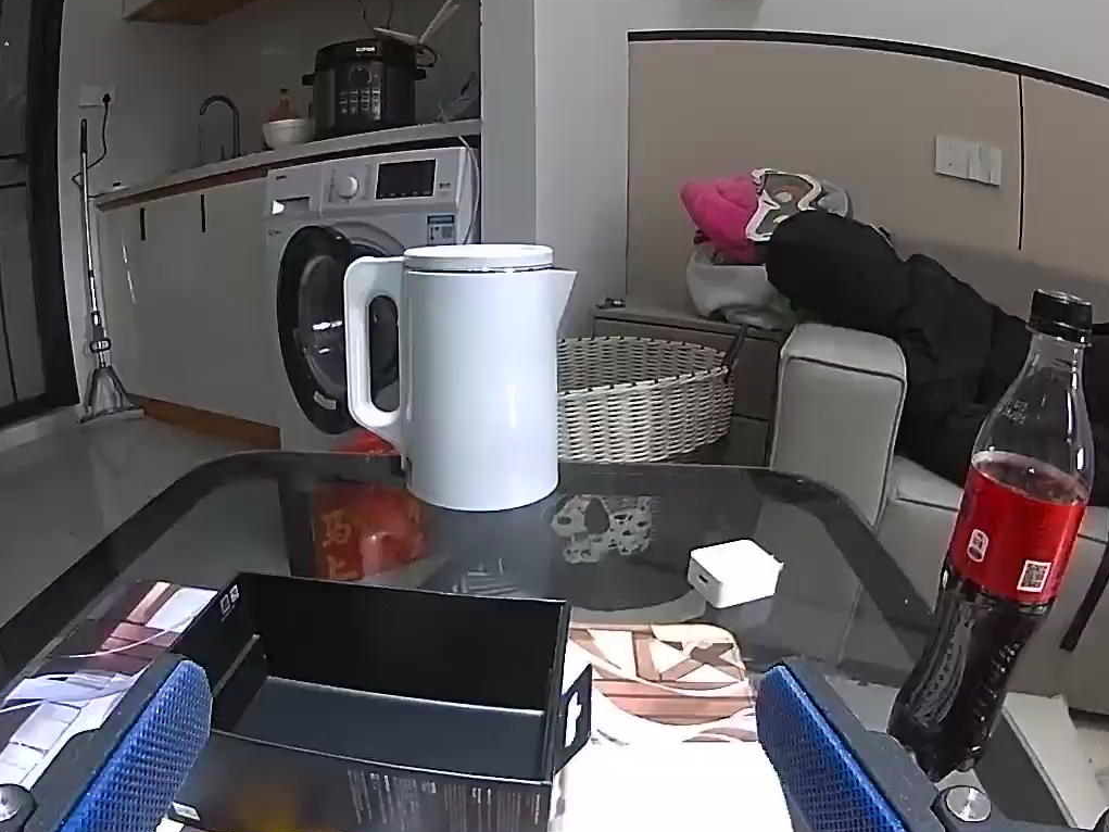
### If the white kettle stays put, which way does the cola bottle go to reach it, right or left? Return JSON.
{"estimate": "left"}

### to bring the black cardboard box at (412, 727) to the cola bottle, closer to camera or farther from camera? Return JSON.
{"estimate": "closer"}

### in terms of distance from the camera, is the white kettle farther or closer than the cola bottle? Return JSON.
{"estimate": "farther"}

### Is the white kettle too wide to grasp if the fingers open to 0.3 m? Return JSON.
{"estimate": false}

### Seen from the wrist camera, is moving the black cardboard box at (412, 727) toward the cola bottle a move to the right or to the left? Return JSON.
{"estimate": "right"}

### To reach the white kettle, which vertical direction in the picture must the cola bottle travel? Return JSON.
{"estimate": "up"}

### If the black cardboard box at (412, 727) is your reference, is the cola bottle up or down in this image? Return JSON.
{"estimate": "up"}

